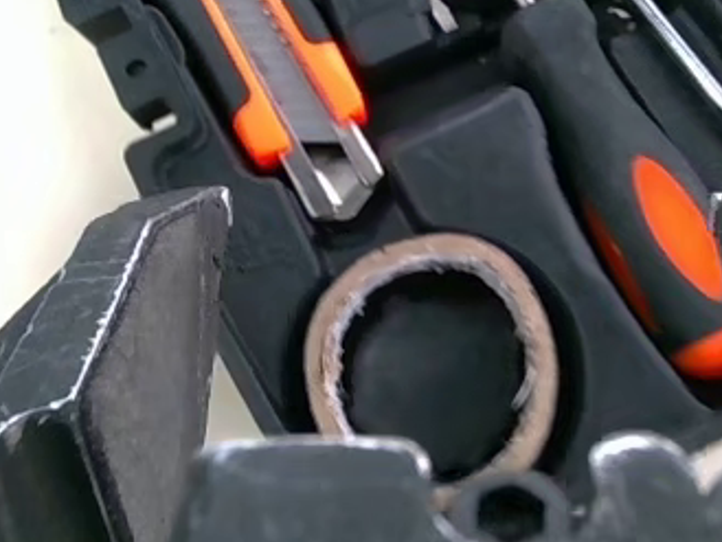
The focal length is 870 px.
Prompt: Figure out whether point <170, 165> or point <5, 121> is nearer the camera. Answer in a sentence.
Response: The nearer to the camera, of point <5, 121> and point <170, 165>, is point <170, 165>.

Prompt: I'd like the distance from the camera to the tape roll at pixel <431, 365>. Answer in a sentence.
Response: In camera coordinates, the tape roll at pixel <431, 365> has a depth of 0.182 m.

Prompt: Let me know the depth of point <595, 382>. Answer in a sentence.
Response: The camera's distance to point <595, 382> comes out to 0.172 m.

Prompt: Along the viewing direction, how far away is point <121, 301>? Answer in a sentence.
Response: Relative to the camera, point <121, 301> sits at a depth of 0.070 m.

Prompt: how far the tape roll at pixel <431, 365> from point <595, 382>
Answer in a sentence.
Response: Measured in 3D, the distance from the tape roll at pixel <431, 365> to point <595, 382> is 0.033 m.

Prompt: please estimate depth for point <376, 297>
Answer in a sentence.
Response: The depth of point <376, 297> is 0.181 m.

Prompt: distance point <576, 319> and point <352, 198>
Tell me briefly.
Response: Straight-line distance, point <576, 319> to point <352, 198>: 0.054 m.

